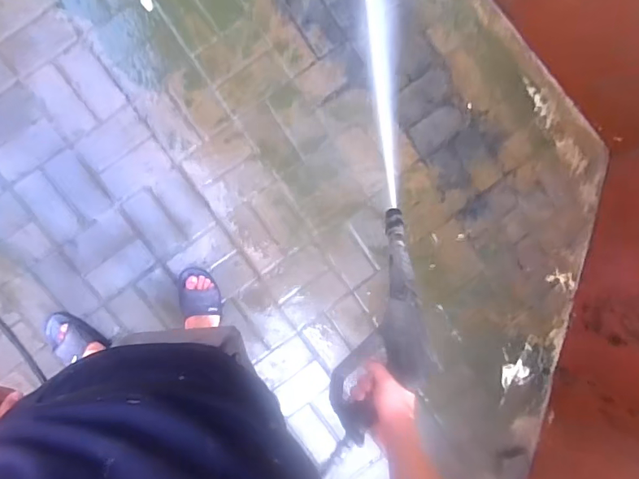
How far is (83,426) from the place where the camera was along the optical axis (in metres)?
0.33

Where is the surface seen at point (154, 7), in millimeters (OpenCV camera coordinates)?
(-473, -643, 1473)

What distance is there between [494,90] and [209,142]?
963 mm

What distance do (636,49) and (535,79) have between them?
309mm

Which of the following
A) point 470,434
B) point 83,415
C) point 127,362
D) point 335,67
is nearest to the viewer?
point 83,415

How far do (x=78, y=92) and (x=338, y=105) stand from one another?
0.76 metres

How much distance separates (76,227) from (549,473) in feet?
6.22

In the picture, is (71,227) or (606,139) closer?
(71,227)

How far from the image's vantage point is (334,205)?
1.62 meters

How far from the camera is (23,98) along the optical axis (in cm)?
142.6

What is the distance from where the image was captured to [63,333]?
4.603 feet

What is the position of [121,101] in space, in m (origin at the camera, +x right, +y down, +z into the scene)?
(-0.579, -0.389, 1.461)

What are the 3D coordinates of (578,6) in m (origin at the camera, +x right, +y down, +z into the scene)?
(0.746, -0.664, 1.608)

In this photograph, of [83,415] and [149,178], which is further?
[149,178]

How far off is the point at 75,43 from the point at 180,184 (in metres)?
0.48

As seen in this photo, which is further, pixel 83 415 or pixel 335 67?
pixel 335 67

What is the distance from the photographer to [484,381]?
180.0 centimetres

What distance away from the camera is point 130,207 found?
146.5 cm

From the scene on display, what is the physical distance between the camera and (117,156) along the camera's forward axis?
1454 mm

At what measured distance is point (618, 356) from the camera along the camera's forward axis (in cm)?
166.7

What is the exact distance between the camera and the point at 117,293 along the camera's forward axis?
151.6cm

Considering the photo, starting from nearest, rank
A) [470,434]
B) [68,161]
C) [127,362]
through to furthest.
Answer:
[127,362] → [68,161] → [470,434]

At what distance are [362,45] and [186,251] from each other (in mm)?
825
